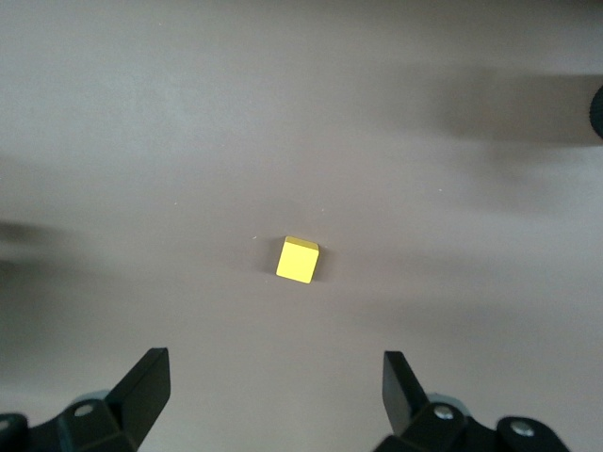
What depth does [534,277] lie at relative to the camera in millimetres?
551

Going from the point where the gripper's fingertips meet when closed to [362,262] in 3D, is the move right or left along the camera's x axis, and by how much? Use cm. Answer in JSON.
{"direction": "right", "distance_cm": 10.0}

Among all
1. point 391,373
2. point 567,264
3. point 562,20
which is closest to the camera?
point 391,373

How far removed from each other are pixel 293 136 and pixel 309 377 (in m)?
0.383

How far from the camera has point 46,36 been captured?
51.8cm

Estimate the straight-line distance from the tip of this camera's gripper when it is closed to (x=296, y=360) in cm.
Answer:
45.3

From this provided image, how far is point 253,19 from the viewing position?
0.505m

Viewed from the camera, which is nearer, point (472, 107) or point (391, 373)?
point (391, 373)

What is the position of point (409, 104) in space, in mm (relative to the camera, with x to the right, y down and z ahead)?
(150, -174, 516)

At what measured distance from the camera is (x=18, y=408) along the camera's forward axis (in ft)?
2.041

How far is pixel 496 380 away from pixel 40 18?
0.877 metres

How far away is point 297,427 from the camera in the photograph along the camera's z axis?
2.001ft

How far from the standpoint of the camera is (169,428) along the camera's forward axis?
0.619 metres

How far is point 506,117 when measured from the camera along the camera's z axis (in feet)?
1.686

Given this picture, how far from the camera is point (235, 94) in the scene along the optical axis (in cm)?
52.3

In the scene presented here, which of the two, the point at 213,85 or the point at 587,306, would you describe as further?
the point at 587,306

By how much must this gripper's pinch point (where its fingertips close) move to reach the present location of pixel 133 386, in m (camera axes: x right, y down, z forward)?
(-0.046, -0.007, -0.044)

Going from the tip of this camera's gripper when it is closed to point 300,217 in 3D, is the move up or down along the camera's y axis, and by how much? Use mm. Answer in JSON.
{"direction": "up", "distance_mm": 75}

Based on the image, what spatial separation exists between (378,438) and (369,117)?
1.709 feet

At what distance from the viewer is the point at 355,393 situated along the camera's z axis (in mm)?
595

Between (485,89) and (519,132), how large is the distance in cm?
7.8

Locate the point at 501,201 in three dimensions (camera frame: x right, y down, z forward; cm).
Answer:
(29.2, -3.8, 53.4)

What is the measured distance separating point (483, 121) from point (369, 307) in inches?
12.59

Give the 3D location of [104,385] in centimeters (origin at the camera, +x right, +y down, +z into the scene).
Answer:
(-33.7, 26.7, 61.0)

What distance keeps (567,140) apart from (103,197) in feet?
2.264

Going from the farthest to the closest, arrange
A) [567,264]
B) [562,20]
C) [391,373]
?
1. [567,264]
2. [562,20]
3. [391,373]

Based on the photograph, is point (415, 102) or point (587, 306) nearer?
point (415, 102)
